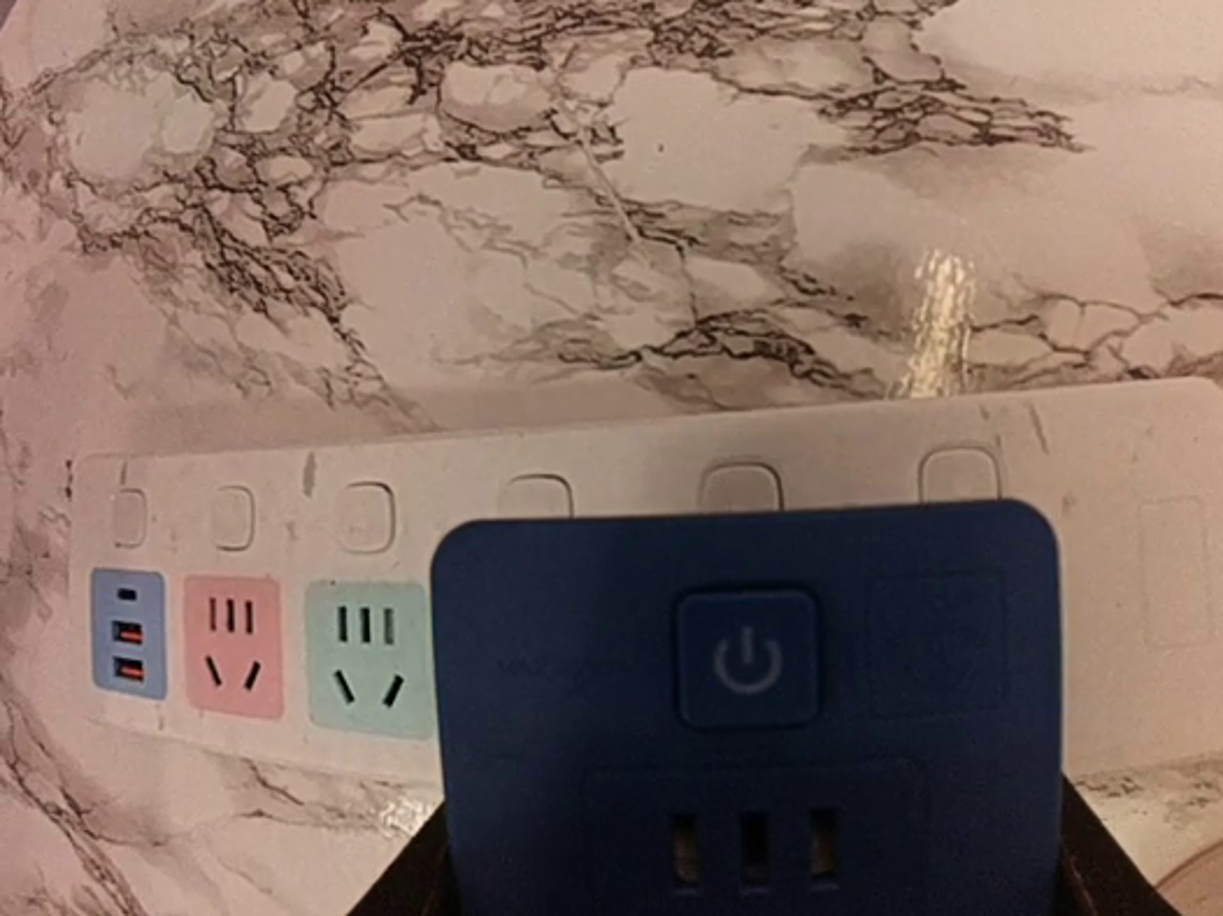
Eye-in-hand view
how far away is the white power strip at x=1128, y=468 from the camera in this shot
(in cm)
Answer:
14.2 cm
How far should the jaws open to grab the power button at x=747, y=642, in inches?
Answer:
0.5 in
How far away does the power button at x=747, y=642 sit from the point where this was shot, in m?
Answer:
0.067 m
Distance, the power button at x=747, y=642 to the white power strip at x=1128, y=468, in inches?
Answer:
4.2 in
